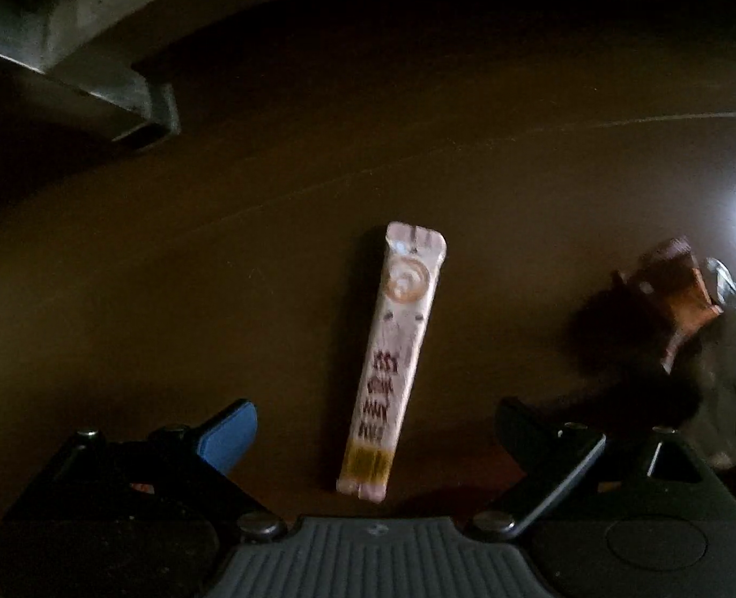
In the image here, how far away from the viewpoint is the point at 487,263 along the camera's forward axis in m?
0.195

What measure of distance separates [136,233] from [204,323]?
2.60 inches

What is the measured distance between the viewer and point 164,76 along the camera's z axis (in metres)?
0.182

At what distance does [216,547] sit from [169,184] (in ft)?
0.639

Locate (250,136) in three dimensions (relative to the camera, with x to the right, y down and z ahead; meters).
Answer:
(-0.061, -0.083, 0.190)

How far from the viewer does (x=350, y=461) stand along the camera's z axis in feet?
0.675

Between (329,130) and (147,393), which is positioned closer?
(329,130)

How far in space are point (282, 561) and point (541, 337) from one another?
18.3 cm

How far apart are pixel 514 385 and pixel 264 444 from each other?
14.3 cm

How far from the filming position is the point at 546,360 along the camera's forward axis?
0.659 feet

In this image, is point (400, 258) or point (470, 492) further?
point (470, 492)

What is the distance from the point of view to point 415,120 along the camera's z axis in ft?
0.609

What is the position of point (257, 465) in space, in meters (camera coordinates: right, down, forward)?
(-0.065, 0.097, 0.217)

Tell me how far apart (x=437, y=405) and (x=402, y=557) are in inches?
6.30

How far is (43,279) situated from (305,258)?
0.618 ft

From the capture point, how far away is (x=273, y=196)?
0.194 m

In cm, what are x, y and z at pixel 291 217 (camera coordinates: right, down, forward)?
(-3.8, -4.0, 19.5)

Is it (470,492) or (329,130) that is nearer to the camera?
(329,130)

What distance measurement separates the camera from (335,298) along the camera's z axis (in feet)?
0.657

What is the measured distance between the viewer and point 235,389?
0.690ft

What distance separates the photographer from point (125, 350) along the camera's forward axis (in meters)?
0.211
